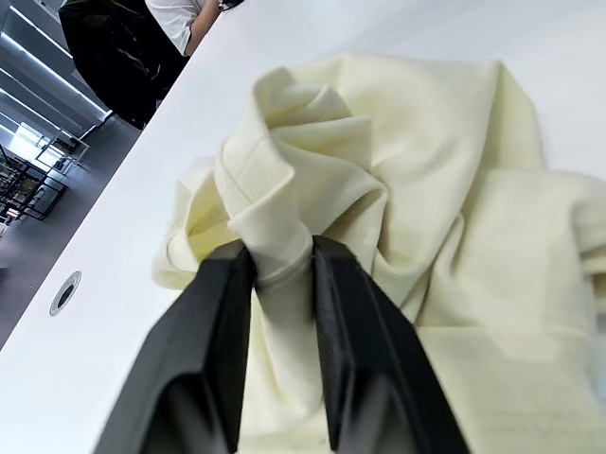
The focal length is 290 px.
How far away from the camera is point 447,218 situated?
11.0 centimetres

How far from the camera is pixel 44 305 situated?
0.45m

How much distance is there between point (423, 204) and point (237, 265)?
8.2 cm

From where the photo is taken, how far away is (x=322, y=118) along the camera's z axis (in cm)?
11.3

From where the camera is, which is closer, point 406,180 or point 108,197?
point 406,180

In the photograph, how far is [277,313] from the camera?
0.09 m

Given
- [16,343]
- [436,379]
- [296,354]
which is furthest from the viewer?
[16,343]

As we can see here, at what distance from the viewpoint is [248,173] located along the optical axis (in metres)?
0.08

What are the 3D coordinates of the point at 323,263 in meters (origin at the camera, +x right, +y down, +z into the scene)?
(0.005, 0.006, 0.073)

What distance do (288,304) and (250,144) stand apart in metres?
0.05

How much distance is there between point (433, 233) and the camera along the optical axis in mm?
110

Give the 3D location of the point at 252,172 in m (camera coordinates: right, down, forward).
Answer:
(-0.014, -0.019, 0.082)

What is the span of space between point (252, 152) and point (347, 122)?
0.05m

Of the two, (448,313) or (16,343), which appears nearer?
(448,313)

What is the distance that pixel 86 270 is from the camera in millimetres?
410

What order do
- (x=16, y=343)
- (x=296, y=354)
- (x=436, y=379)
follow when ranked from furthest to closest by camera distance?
(x=16, y=343) > (x=296, y=354) > (x=436, y=379)

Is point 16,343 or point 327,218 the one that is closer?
point 327,218

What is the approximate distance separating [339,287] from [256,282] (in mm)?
28

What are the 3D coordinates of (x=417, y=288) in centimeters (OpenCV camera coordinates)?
(4.3, 1.8, 10.8)

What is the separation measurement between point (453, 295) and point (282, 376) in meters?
0.07

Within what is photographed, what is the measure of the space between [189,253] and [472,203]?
114 mm

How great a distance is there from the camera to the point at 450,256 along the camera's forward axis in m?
0.11

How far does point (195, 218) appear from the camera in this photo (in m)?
0.11
